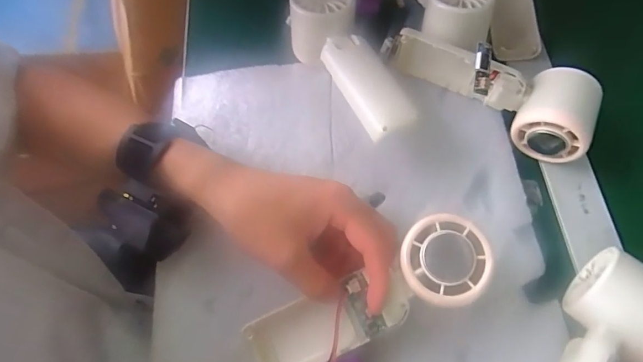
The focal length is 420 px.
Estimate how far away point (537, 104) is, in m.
0.307
